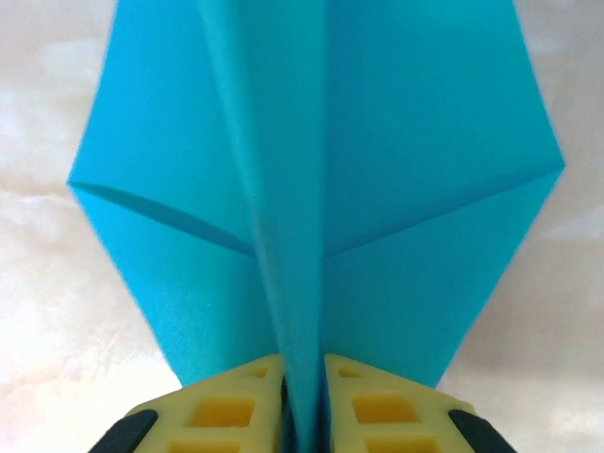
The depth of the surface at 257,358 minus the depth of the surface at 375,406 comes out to 2 centimetres.
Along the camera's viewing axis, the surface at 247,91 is 8 centimetres out.
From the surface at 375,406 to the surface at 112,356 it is 7 centimetres.
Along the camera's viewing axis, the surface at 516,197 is 8 centimetres out.
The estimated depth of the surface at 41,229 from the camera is 9 centimetres.
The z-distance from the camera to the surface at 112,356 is 10 centimetres.
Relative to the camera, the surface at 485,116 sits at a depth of 8 centimetres.
